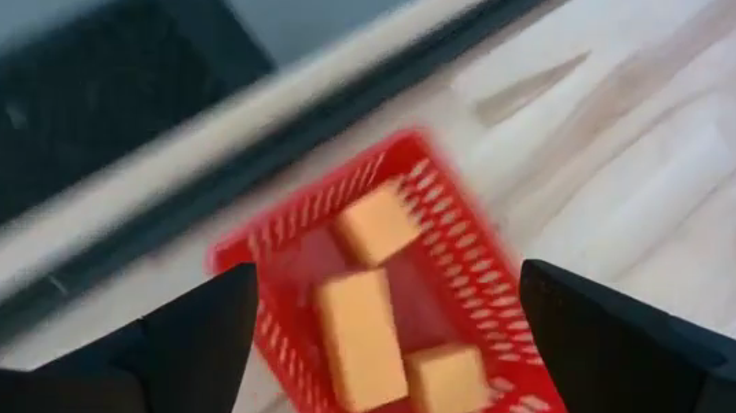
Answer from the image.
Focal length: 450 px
Prompt: How far away from the viewer does pixel [522, 7] sit?
[A] 57.9 cm
[B] 29.1 cm
[C] 115.1 cm
Response: B

Prompt: How far away from the viewer does pixel [602, 356] sit?
[A] 4.8 cm
[B] 7.9 cm
Response: B

Prompt: How far away from the viewer does pixel [305, 181] sit?
[A] 8.7 cm
[B] 14.6 cm
[C] 24.2 cm
Response: C

Prompt: How far away from the viewer does pixel [440, 356] sit?
[A] 21.6 cm
[B] 12.7 cm
[C] 63.0 cm
[D] 36.9 cm
Response: A

Prompt: How far away from the viewer does pixel [619, 122] sit?
[A] 43.3 cm
[B] 30.5 cm
Response: B

